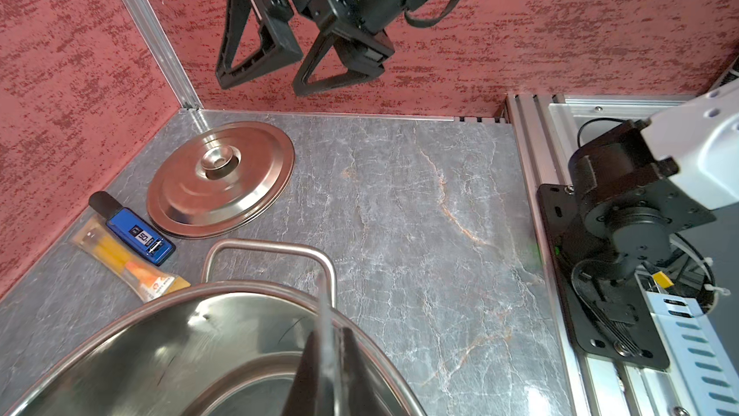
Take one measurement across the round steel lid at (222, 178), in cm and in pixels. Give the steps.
Physical size ~ 26.1 cm
Edge pixels: (150, 216), (291, 143)
Size in the image = sqrt((291 - 150)**2 + (216 - 143)**2) = 159 px
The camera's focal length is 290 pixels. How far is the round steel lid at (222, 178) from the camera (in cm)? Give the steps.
Depth = focal length * physical size / size in the image = 290 * 26.1 / 159 = 47.6 cm
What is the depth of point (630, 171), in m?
0.228
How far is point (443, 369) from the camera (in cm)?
28.9
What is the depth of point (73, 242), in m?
0.466
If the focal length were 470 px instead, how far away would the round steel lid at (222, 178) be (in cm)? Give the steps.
Depth = focal length * physical size / size in the image = 470 * 26.1 / 159 = 77.2 cm
